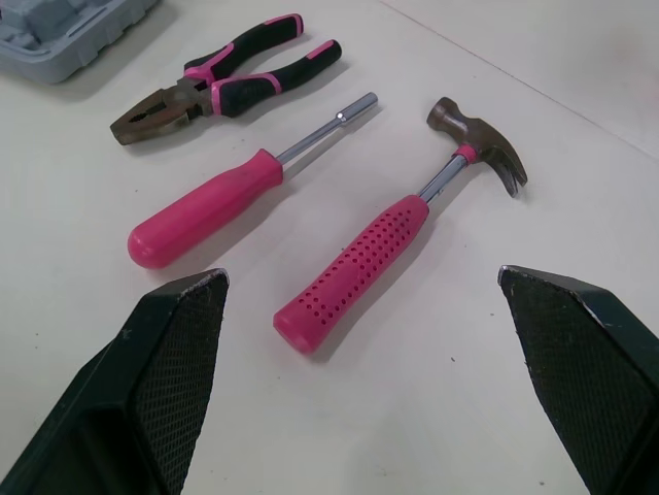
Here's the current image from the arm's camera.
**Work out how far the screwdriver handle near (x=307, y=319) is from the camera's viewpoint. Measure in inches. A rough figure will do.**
7 in.

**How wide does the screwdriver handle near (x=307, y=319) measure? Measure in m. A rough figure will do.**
0.02 m.

